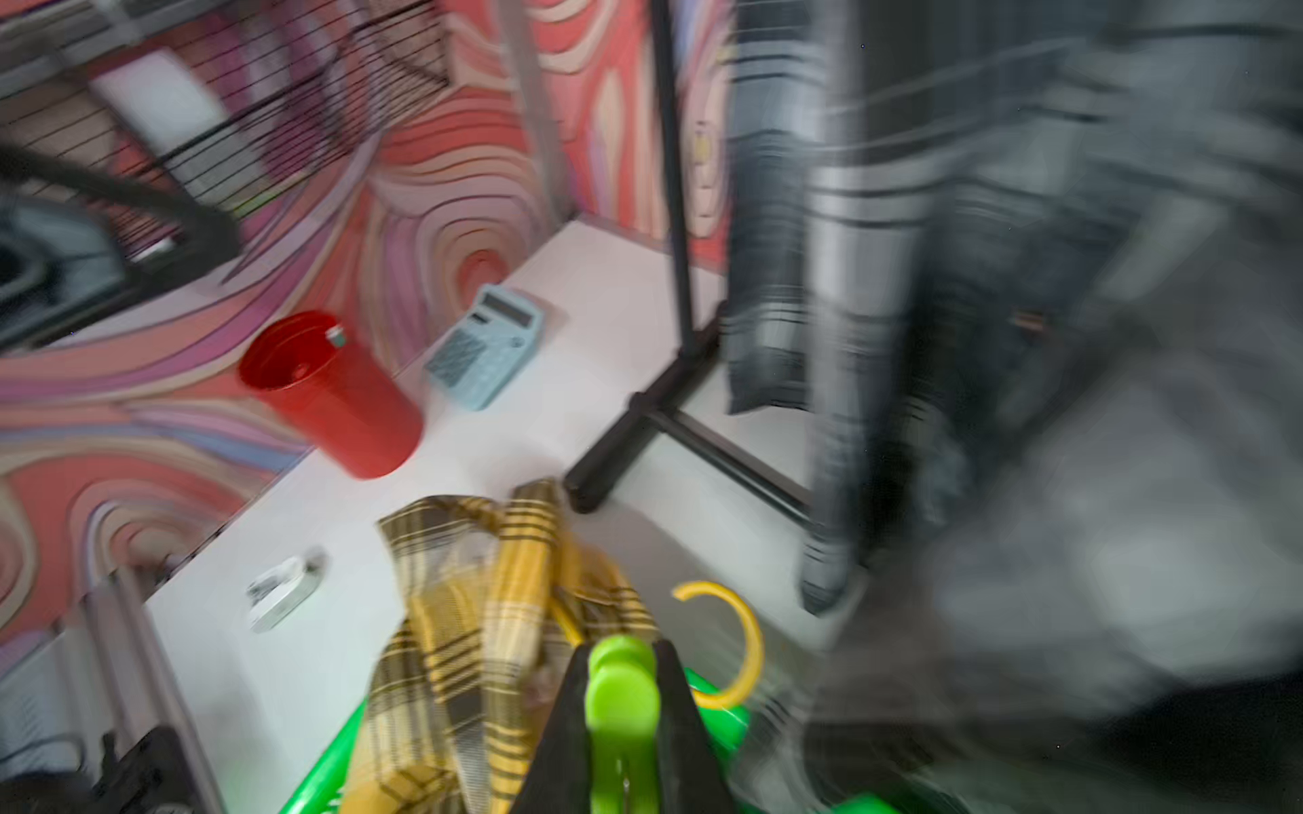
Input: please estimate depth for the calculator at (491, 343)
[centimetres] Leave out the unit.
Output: 58.9
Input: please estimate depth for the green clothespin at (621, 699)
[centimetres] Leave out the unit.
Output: 7.1
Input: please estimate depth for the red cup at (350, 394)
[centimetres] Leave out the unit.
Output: 45.4
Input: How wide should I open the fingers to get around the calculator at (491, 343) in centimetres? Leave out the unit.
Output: 15.1
